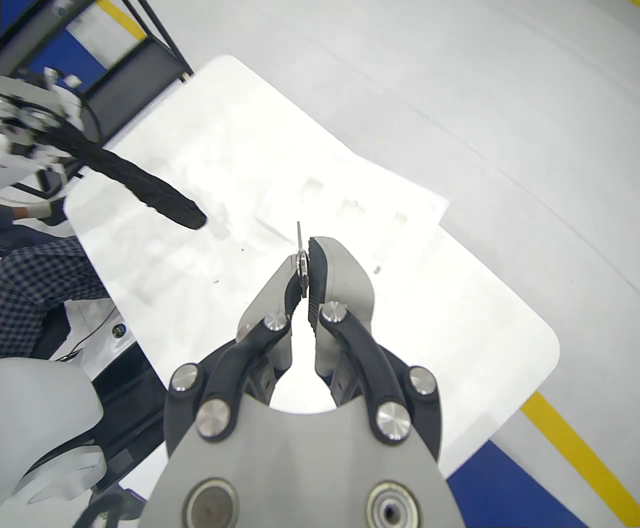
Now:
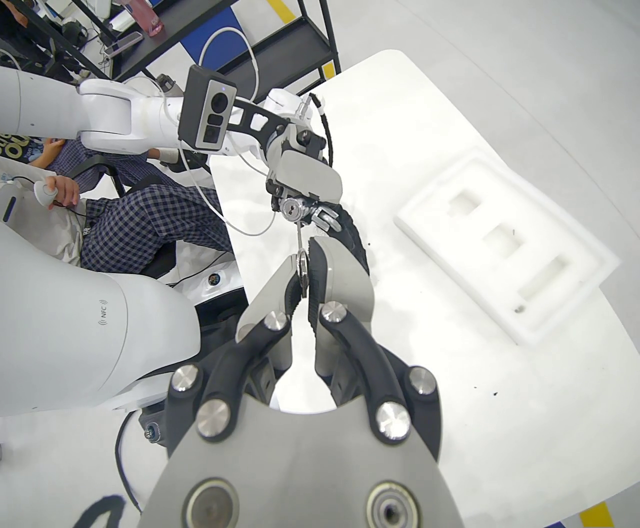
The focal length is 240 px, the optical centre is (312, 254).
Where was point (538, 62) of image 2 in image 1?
[386, 40]
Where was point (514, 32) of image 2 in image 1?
[361, 16]
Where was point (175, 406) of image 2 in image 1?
on the gripper
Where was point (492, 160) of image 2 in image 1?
[327, 143]
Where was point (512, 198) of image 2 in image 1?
[350, 173]
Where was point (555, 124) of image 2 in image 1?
[411, 93]
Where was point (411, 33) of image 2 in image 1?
[269, 33]
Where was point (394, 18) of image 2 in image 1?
[250, 21]
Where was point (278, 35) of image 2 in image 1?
[126, 58]
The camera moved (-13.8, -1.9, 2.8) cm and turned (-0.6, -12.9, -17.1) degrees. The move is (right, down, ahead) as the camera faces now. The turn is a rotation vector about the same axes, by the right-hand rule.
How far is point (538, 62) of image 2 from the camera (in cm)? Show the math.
Match in image 1: (386, 40)
Lens distortion: too large to triangulate
Estimated depth ≈ 109.1 cm
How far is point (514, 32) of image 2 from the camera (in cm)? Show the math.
Match in image 1: (361, 16)
Lens distortion: too large to triangulate
Estimated depth ≈ 117.4 cm
